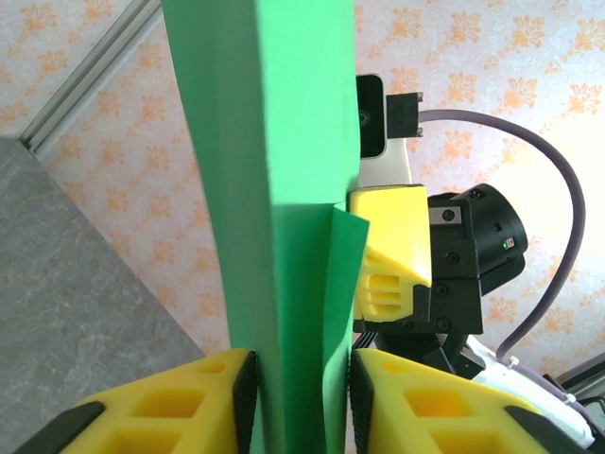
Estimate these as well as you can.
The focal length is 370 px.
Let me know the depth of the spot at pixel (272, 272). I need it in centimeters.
7.5
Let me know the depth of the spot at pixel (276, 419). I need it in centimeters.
8.4
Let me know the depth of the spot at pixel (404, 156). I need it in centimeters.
19.9
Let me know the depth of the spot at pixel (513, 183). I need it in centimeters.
63.8
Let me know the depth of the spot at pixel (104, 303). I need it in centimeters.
58.5
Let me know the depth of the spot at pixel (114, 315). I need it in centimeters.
58.6
